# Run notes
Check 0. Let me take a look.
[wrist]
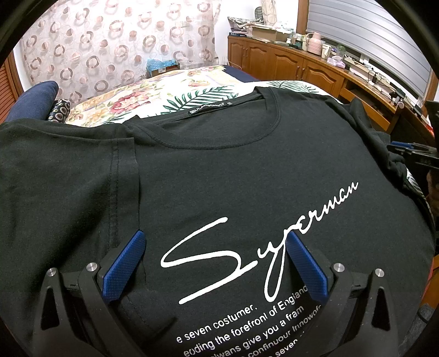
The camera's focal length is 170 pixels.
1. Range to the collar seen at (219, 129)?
7.1 in
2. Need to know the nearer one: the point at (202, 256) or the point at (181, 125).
the point at (202, 256)
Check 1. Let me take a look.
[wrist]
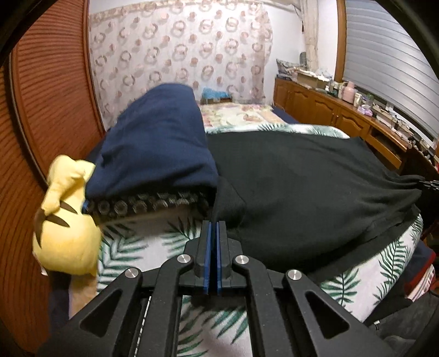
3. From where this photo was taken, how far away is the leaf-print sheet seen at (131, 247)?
6.4 in
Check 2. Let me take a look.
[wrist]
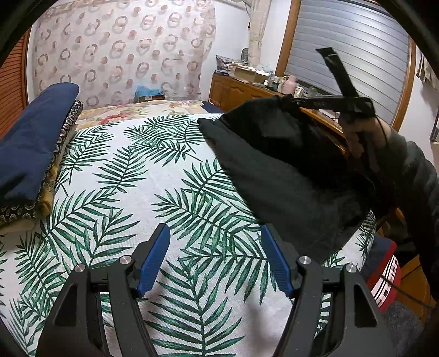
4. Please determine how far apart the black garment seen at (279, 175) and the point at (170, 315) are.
9.7 in
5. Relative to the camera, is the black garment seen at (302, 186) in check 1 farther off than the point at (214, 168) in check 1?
yes
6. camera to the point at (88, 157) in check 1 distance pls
28.4 in
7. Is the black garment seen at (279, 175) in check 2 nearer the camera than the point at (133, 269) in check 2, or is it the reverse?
the point at (133, 269) in check 2
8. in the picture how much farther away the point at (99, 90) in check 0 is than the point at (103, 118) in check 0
23.5 in
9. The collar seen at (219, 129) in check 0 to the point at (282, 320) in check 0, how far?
7.2 in
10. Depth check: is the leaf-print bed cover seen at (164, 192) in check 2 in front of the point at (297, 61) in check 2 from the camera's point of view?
yes
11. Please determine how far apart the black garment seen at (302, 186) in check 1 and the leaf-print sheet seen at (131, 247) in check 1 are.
9.5 in
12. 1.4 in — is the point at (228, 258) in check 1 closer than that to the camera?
no
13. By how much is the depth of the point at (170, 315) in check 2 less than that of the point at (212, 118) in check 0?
3.4 in
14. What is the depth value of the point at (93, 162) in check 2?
8.8 in
